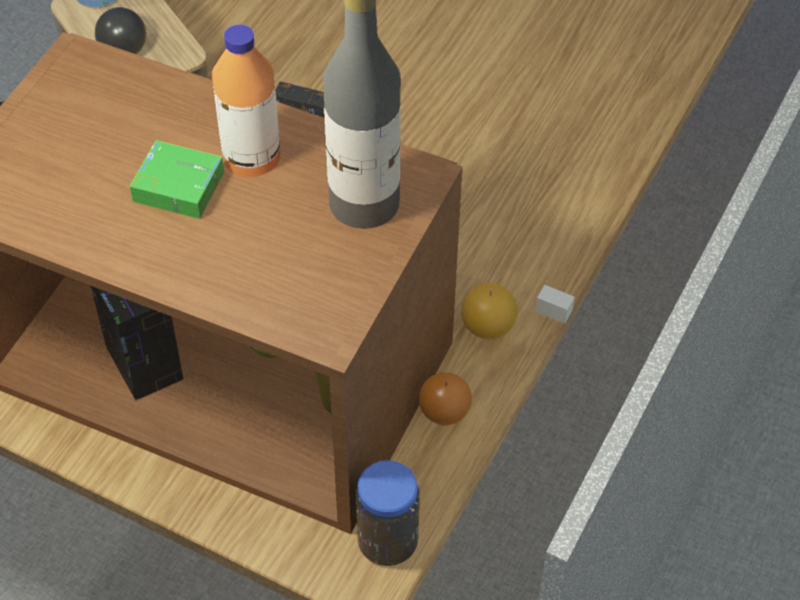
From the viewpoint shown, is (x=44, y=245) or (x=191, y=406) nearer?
(x=44, y=245)

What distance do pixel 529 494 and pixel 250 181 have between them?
1.137 metres

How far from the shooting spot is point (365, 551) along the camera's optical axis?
1.744 metres

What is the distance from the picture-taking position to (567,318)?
1.967 meters

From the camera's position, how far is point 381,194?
159.0 cm

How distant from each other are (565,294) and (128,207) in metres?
0.598

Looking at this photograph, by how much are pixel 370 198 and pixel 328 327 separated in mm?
145

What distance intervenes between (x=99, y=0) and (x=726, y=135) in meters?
1.532

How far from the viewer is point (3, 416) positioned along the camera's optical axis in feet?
6.151

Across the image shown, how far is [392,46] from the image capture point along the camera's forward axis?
2269mm

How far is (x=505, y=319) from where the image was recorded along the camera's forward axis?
6.254 feet

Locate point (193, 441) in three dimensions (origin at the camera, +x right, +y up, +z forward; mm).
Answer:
(-247, -169, 1835)

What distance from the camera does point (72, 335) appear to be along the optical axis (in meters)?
1.928

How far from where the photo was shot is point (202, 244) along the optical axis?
1.613 m

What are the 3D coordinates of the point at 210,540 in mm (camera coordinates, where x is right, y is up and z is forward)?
(-219, -278, 1774)

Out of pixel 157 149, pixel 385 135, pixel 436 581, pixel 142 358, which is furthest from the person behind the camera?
pixel 436 581

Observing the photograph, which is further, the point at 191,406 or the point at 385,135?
the point at 191,406
